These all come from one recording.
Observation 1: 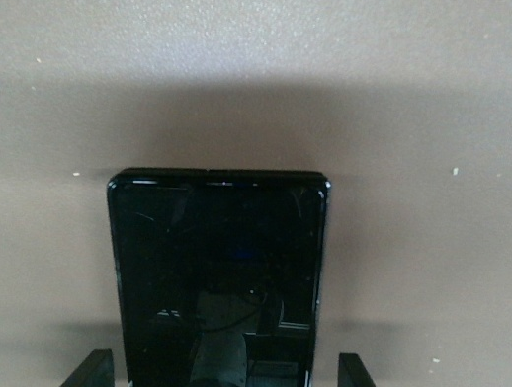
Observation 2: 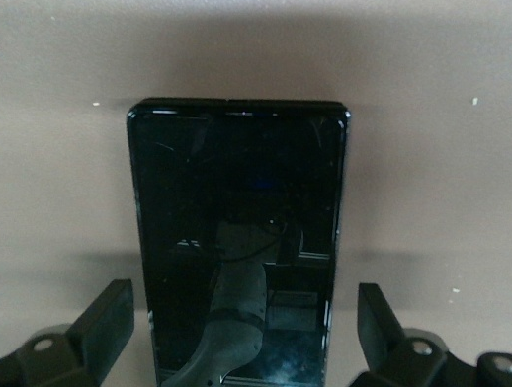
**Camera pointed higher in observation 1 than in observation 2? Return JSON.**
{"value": "yes"}

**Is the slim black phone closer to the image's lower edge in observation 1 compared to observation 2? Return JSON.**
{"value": "yes"}

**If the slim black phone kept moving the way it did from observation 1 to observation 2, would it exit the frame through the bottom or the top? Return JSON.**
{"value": "the top"}

